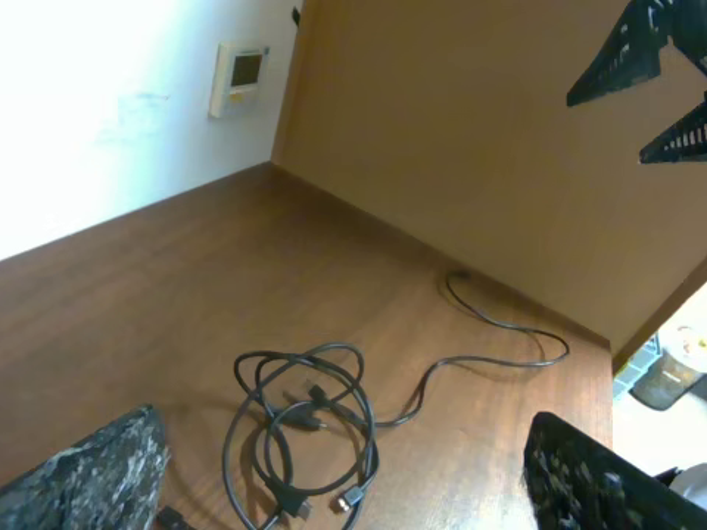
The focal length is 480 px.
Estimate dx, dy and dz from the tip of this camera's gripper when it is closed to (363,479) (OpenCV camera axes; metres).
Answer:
(0.011, 0.196, 0.416)

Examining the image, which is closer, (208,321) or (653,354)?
(208,321)

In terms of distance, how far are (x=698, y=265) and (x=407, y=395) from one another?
0.563 m

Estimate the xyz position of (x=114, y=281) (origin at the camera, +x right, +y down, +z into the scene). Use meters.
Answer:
(-0.321, 0.023, 0.639)

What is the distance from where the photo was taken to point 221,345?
1.993 ft

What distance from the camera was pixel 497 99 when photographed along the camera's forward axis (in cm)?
84.3

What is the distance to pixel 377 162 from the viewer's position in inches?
39.38

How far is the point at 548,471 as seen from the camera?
0.087 metres

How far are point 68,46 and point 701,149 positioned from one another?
65.1cm

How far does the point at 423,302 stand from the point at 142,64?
562 millimetres

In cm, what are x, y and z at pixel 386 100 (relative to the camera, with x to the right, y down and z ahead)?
(6.5, -32.3, 94.0)

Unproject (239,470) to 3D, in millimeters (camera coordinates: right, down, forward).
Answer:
(-115, 207, 480)

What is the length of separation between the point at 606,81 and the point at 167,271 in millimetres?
588

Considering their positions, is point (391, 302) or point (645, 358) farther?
point (645, 358)

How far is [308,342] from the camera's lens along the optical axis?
661mm

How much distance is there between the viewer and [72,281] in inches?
24.23

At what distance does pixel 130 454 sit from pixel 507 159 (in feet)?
2.914

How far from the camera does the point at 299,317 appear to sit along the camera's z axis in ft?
2.292

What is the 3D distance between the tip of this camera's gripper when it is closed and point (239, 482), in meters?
0.431

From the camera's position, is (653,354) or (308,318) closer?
(308,318)

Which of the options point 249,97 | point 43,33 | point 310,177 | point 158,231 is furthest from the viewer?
point 310,177

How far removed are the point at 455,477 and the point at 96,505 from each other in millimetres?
549

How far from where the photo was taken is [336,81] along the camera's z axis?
975mm

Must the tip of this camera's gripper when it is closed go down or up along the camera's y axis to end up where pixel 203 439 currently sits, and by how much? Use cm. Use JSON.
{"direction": "down", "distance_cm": 14.7}

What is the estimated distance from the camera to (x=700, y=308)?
7.636 feet

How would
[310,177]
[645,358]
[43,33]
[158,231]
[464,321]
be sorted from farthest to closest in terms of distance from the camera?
[645,358] > [310,177] > [464,321] > [158,231] > [43,33]

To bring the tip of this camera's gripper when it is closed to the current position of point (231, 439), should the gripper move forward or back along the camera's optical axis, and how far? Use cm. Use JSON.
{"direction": "forward", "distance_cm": 40.9}
